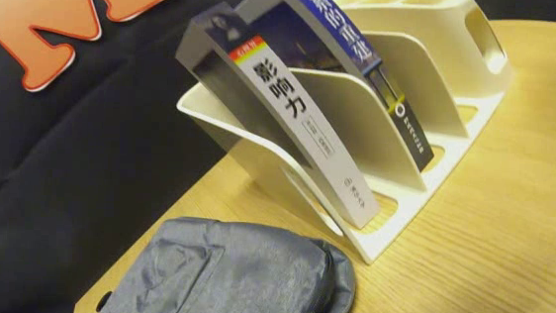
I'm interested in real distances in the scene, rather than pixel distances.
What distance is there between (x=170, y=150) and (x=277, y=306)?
1.704 feet

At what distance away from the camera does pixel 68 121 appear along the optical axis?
0.529 m

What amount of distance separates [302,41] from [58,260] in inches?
28.42

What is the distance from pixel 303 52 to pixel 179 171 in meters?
0.478

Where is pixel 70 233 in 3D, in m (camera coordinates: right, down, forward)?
(-0.464, 0.174, 0.580)

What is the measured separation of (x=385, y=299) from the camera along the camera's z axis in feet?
0.680

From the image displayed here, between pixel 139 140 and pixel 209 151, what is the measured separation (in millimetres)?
162

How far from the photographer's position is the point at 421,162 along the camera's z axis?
11.76 inches

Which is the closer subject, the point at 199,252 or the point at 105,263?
the point at 199,252

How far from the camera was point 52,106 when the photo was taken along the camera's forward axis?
1.656ft

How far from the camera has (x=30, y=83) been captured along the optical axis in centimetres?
46.7

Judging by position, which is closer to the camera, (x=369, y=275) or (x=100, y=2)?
(x=369, y=275)

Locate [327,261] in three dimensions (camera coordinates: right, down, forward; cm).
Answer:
(4.1, 9.1, 23.2)

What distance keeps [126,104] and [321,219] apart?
0.493 meters

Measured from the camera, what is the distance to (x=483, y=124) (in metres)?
0.303

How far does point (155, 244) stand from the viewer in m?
0.469

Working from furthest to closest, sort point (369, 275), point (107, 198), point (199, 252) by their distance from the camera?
point (107, 198), point (199, 252), point (369, 275)

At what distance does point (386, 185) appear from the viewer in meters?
0.309

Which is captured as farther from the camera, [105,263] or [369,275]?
[105,263]

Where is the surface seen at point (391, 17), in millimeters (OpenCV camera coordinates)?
(150, -213, 360)

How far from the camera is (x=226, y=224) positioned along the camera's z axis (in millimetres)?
371

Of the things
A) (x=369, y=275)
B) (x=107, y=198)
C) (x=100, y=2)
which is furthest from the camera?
(x=107, y=198)

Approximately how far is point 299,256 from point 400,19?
1.136 ft
